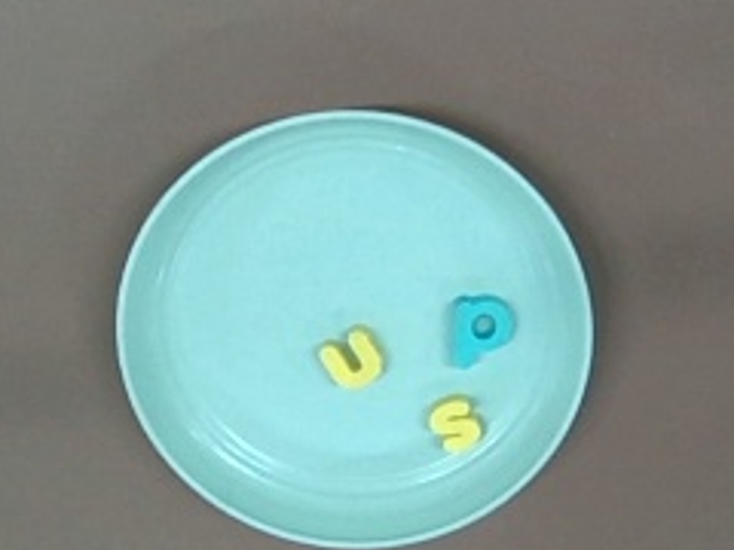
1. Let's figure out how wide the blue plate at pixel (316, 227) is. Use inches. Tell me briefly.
The true width of the blue plate at pixel (316, 227) is 7.8 inches.
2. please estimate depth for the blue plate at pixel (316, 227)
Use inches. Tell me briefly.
Measured from the camera, the blue plate at pixel (316, 227) is 19.6 inches away.
